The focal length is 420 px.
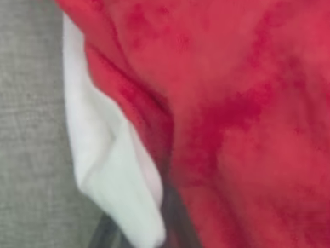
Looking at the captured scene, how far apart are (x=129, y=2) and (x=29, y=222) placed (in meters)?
0.071

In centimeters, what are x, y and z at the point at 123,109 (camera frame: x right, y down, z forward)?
(-1.2, -0.4, 11.8)

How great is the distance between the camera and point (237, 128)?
0.388 feet

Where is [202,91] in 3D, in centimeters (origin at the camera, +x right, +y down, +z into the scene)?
(1.1, -0.9, 12.5)

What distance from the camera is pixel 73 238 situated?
0.387 feet

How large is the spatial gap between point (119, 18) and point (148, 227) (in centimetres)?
7.0

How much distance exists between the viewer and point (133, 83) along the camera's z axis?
0.423 feet

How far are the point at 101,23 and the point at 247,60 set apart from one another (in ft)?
0.149

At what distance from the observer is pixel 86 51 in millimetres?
132

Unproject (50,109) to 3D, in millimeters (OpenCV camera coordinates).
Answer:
(-36, -4, 129)

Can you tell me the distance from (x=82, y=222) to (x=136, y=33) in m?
0.059

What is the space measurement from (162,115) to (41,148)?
3.7 cm

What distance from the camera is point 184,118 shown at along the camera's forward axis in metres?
0.124

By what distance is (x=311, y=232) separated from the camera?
113 millimetres

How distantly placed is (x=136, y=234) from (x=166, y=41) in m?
0.066

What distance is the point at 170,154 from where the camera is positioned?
0.118 meters

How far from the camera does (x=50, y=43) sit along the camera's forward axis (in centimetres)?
13.8

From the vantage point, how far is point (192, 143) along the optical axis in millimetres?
122
